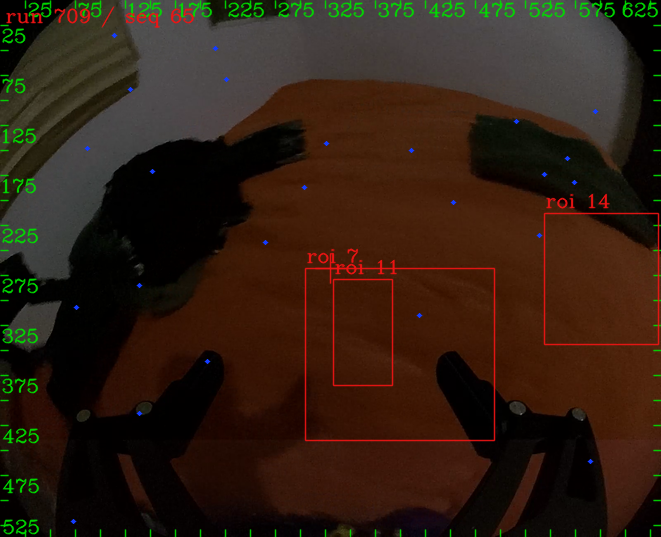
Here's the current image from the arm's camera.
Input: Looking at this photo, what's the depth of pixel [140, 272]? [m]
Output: The estimated depth of pixel [140, 272] from the camera is 0.351 metres.
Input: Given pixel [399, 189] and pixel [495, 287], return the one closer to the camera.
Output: In the comparison between pixel [399, 189] and pixel [495, 287], the closer to the camera is pixel [495, 287].
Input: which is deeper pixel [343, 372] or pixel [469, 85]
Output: Out of pixel [343, 372] and pixel [469, 85], the one further from the camera is pixel [469, 85].
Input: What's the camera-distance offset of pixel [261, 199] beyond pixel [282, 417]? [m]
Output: Subtracting the depth of pixel [282, 417] from that of pixel [261, 199] gives 0.243 metres.
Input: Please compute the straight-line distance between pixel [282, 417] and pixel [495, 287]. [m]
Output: A string stretched from pixel [282, 417] to pixel [495, 287] would measure 0.329 metres.
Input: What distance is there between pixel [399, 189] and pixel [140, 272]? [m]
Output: The Euclidean distance from pixel [399, 189] to pixel [140, 272] measures 0.500 metres.
